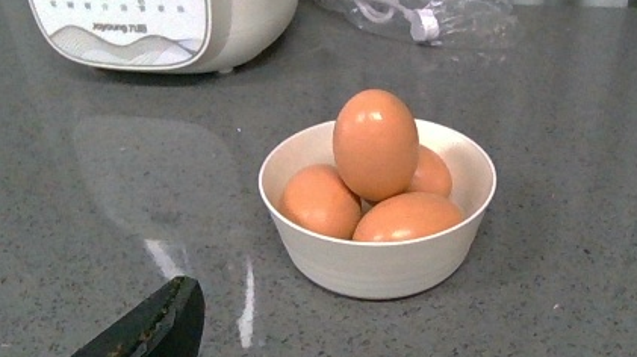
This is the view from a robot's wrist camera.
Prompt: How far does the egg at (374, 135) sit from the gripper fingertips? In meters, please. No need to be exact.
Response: Estimated at 0.18 meters.

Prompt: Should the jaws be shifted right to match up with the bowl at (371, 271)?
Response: No

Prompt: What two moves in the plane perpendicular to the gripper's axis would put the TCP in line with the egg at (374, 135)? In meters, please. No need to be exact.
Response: In gripper coordinates, pointing the fingers straight at the egg at (374, 135) calls for a shift of 0.01 meters to the left and 0.06 meters down.

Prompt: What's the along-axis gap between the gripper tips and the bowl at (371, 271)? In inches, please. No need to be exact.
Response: 5 inches more.

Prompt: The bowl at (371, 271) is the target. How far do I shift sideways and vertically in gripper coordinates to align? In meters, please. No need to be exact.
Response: Move 0.02 meters to the left and 0.11 meters down.

